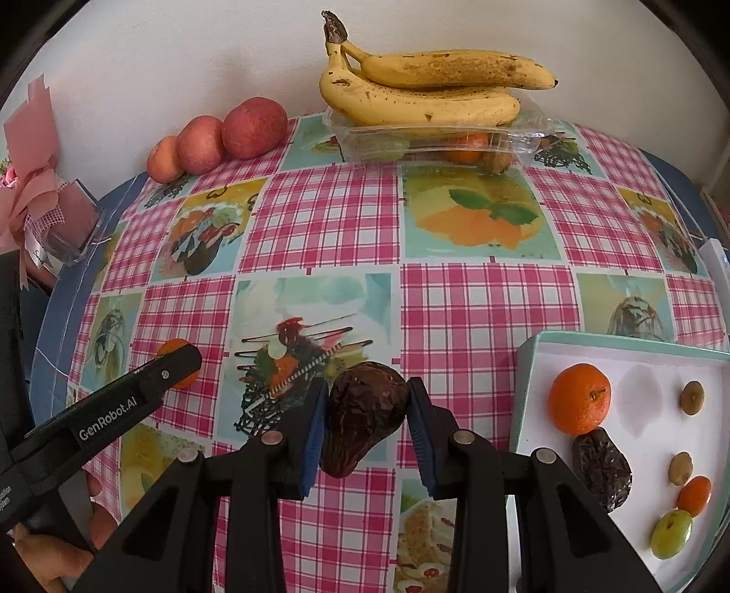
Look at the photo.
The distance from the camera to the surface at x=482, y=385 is 5.8 in.
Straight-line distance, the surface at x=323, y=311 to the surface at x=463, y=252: 4.0 in.
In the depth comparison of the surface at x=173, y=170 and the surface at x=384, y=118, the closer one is the surface at x=384, y=118.
